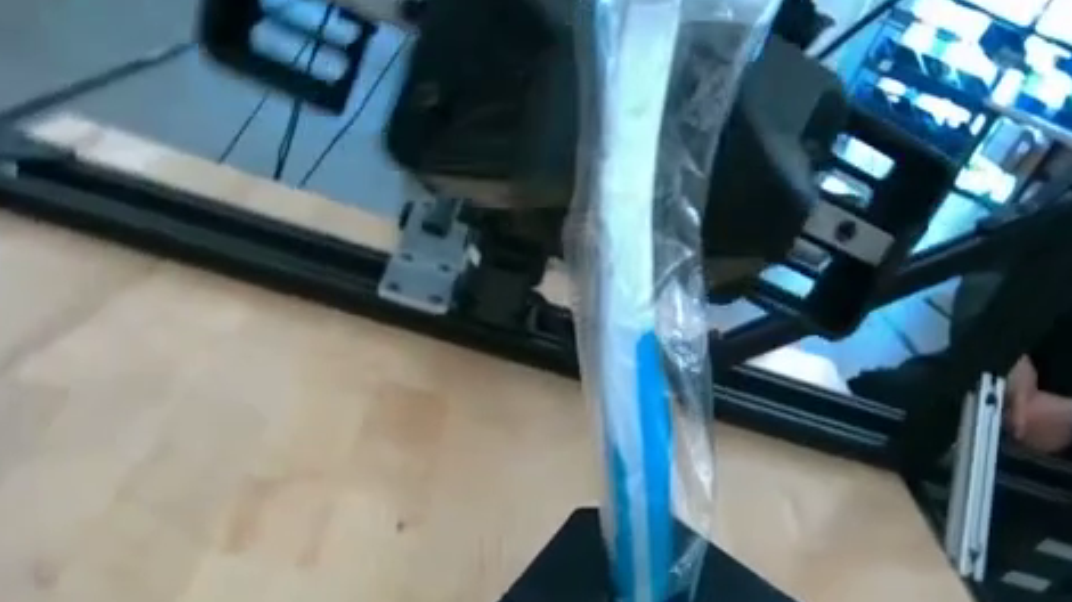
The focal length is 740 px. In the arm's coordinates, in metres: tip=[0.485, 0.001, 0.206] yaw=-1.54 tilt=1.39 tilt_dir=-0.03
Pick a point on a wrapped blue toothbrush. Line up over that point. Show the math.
Wrapped blue toothbrush: at (639, 379)
Where the gripper would land: (619, 535)
Gap right in the image ≈ -0.009 m (measured in the arm's xy plane; from this camera angle, the point appears right of the landing spot)
Gap up in the image ≈ -0.009 m (measured in the arm's xy plane; from this camera angle, the point appears above the landing spot)
Image right, in the arm's axes = (cos(yaw), sin(yaw)) = (cos(-1.54), sin(-1.54)) = (0.031, -1.000)
Image up, in the arm's axes = (-sin(yaw), cos(yaw)) = (1.000, 0.031)
Move = gap right × image right + gap up × image up = -0.009 × (0.031, -1.000) + (-0.009) × (1.000, 0.031) = (-0.009, 0.009) m
Target = tip + move = (0.485, 0.001) + (-0.009, 0.009) = (0.476, 0.010) m
Distance to move = √((-0.009)² + 0.009²) = 0.013 m
Lined up already (within 0.02 m)? 0.013 < 0.02, so yes
